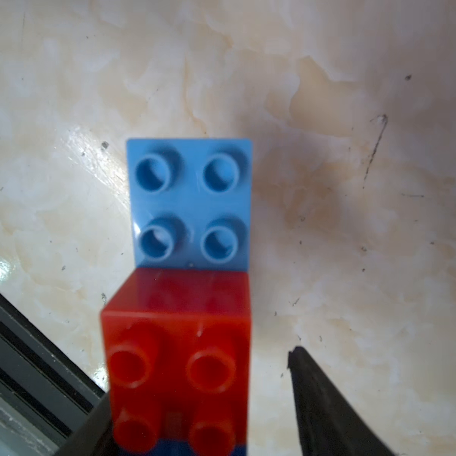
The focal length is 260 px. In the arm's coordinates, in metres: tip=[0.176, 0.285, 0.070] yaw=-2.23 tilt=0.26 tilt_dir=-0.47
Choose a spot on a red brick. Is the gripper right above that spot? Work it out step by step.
Red brick: pixel (178, 323)
Going straight down, the gripper lands at: (229, 289)
Gap right in the picture: about -0.008 m
Gap up in the picture: about 0.038 m, after correcting for the viewing angle (in raw pixels, the point is below the landing spot)
Picture right, in the arm's axes = (cos(yaw), sin(yaw)) = (cos(-2.23), sin(-2.23)) = (-0.612, -0.790)
Picture up, in the arm's axes = (-sin(yaw), cos(yaw)) = (0.790, -0.612)
Move = gap right * picture right + gap up * picture up = -0.008 * (-0.612, -0.790) + 0.038 * (0.790, -0.612) = (0.035, -0.017) m
Goal = tip + move = (0.176, 0.285) + (0.035, -0.017) = (0.211, 0.268) m
Distance to move = sqrt(0.035^2 + (-0.017)^2) = 0.039 m
Lined up (within 0.02 m)? 0.039 >= 0.02, so no
